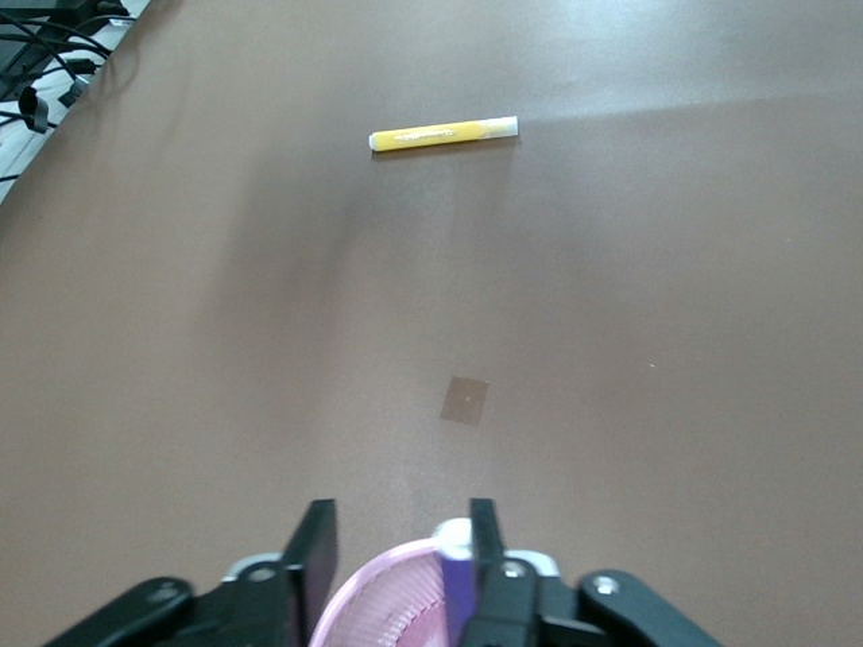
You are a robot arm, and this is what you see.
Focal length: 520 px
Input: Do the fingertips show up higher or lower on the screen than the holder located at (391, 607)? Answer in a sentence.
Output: The fingertips are higher in the photo.
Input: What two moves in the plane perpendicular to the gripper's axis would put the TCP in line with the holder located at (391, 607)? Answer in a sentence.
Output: Aligning the claw with the holder located at (391, 607) in gripper coordinates takes 0.6 centimeters to the left and 4.4 centimeters down.
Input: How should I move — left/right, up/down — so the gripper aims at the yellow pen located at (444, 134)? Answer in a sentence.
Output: Adjust 1.7 centimeters to the right and 20.9 centimeters up.
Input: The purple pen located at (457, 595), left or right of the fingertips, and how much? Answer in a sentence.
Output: I'd say 1.8 centimeters to the right.
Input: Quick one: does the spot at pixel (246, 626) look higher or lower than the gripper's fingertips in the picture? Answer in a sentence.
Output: In the picture, the spot at pixel (246, 626) appears lower than the gripper's fingertips.
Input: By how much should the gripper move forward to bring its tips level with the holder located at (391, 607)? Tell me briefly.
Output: Something like 2.6 centimeters.
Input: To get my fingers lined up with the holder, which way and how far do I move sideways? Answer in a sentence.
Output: It's 0.6 centimeters to the left.
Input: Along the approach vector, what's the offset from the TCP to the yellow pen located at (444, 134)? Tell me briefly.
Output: 32.1 centimeters ahead.
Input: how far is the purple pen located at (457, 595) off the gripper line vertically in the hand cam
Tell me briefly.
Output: 2.5 centimeters down.
